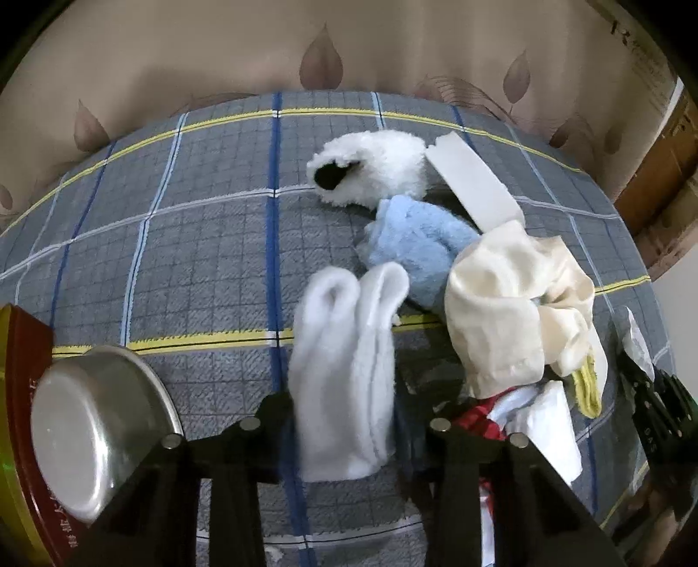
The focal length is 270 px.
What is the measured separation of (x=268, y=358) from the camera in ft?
0.429

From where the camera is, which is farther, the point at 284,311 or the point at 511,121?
the point at 511,121

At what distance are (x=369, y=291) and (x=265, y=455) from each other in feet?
0.233

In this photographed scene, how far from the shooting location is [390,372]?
0.097m

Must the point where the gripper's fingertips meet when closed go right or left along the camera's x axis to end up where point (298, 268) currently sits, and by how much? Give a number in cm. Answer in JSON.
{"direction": "left", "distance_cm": 2.7}

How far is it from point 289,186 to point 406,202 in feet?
0.295

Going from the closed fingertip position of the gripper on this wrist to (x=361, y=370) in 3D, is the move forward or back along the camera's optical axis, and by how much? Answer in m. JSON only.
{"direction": "back", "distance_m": 0.038}

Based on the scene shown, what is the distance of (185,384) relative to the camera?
0.120m

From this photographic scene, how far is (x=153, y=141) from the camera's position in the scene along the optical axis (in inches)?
7.50

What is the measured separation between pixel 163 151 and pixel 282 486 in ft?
0.954

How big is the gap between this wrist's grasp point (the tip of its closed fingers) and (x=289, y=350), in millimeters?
30

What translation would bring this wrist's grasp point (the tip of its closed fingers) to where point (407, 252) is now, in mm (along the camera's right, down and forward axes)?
(32, -60, 3)

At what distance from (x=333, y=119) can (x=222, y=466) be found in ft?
0.899

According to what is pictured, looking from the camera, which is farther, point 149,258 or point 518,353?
point 149,258

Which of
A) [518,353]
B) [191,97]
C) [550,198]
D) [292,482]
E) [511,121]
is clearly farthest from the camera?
[511,121]

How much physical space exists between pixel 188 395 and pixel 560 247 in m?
0.208

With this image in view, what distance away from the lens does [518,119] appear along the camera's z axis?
0.275 meters

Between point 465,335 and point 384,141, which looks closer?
point 465,335

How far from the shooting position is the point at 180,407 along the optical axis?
0.114 meters

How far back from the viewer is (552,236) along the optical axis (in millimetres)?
197

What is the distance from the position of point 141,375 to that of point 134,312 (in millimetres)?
44

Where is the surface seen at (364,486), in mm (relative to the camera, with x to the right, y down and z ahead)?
(9, 90, 107)

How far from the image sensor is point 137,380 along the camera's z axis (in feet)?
0.360

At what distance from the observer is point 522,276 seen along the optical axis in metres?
0.087

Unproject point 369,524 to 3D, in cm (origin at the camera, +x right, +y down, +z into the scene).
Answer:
(1.2, 11.0, 9.8)

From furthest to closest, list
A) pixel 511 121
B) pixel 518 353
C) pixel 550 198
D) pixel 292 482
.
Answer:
pixel 511 121 > pixel 550 198 > pixel 292 482 > pixel 518 353

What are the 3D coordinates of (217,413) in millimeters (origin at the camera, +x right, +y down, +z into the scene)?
(-64, 57, 116)
